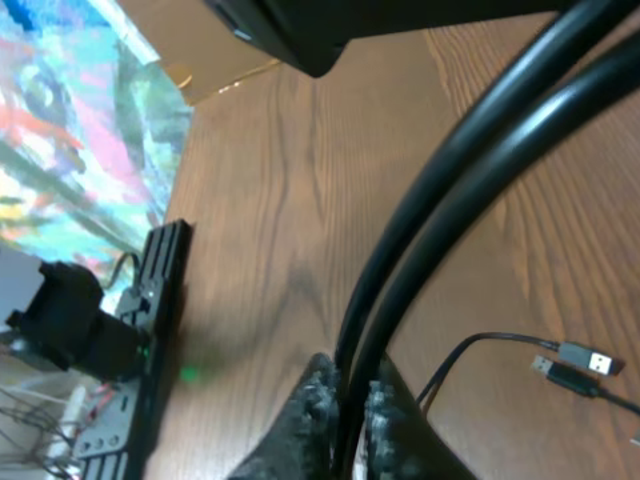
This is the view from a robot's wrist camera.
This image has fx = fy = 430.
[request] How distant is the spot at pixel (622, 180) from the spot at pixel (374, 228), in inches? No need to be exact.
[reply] approx 9 in
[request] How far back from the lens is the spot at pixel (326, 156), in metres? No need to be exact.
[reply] That's 0.59 m.
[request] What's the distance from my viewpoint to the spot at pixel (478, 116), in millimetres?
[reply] It's roughly 59 mm from the lens.
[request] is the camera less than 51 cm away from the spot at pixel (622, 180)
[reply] Yes
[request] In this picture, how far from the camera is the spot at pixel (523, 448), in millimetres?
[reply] Approximately 294 mm.
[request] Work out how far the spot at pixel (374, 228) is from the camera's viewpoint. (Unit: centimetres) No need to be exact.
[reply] Looks like 47 cm.
